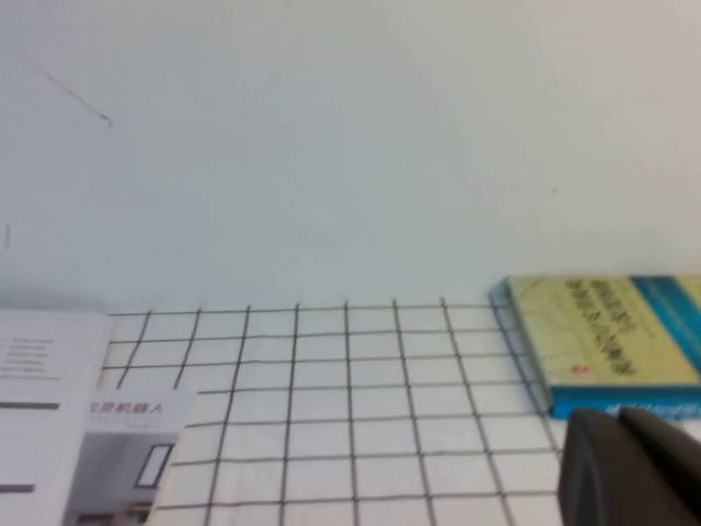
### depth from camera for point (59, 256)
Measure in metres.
Roughly 0.630 metres from the viewpoint.

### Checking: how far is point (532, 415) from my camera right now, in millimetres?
Somewhere near 513 millimetres.

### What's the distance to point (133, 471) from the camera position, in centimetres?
Its depth is about 46.9 centimetres.

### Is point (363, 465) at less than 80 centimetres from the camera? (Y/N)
Y

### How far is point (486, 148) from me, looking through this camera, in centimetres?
Roughly 59.2 centimetres.

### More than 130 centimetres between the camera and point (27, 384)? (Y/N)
N

